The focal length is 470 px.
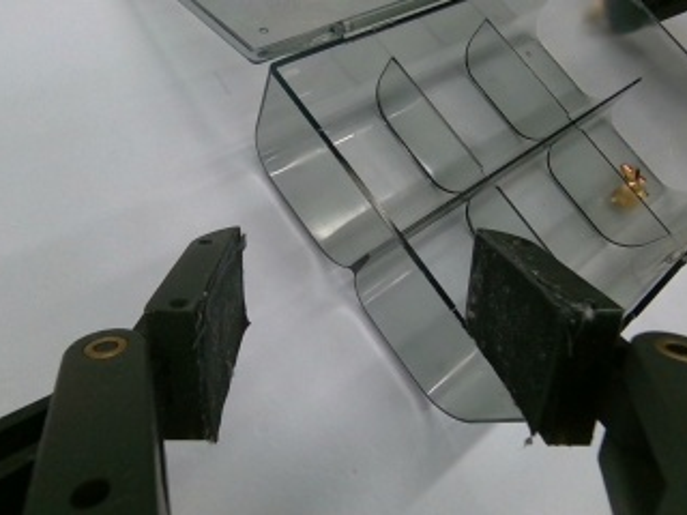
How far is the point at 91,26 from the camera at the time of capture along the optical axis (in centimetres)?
17.2

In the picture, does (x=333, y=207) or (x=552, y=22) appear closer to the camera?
(x=333, y=207)

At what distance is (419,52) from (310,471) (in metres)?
0.167

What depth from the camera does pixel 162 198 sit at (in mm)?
157

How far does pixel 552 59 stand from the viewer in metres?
0.255

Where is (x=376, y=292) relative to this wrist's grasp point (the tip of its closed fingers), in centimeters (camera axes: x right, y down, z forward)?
(0.8, 0.9, 4.0)

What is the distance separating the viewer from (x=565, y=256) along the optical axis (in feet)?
0.677

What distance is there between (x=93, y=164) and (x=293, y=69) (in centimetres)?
7.5

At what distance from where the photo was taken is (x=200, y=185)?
0.163m

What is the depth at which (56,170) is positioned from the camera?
5.84 inches

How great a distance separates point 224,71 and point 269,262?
0.271 feet

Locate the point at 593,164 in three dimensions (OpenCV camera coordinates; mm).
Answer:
(120, -45, 233)

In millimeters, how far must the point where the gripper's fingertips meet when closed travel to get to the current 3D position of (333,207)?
38

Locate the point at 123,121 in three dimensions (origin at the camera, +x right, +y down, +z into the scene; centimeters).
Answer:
(-7.9, -4.9, 16.2)

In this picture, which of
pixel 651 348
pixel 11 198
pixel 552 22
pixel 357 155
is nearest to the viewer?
pixel 651 348

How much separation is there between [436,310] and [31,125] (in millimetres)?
146

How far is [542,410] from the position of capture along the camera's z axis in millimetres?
80

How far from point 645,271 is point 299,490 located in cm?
14.7

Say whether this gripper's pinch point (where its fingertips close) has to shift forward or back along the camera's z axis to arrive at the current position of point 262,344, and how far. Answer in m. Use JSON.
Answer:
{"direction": "forward", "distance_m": 0.039}

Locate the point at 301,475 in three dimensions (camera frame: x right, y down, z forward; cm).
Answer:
(-1.3, 6.6, 14.1)

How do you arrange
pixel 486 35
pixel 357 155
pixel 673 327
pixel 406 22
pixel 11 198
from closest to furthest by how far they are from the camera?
pixel 11 198 < pixel 406 22 < pixel 357 155 < pixel 673 327 < pixel 486 35

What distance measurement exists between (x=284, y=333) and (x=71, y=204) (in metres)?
0.082

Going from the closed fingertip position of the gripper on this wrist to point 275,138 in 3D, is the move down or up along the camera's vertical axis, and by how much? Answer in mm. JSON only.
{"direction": "up", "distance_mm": 41}

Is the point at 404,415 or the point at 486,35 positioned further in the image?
the point at 486,35

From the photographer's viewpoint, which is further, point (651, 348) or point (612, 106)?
point (612, 106)

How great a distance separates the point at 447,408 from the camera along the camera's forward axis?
0.503 feet

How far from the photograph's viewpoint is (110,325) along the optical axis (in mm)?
138
